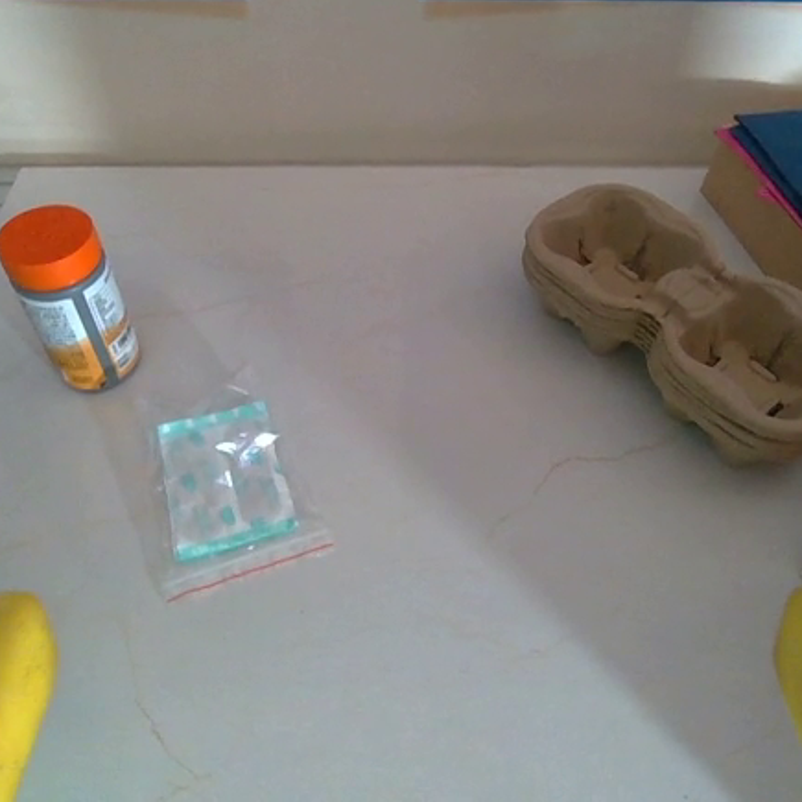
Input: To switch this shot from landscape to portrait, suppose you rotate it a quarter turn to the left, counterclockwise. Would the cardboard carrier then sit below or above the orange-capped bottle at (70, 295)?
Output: above
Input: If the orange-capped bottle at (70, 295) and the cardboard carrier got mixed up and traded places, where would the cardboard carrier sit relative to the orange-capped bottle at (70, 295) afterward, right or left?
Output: left
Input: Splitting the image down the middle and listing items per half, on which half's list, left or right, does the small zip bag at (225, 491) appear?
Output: left
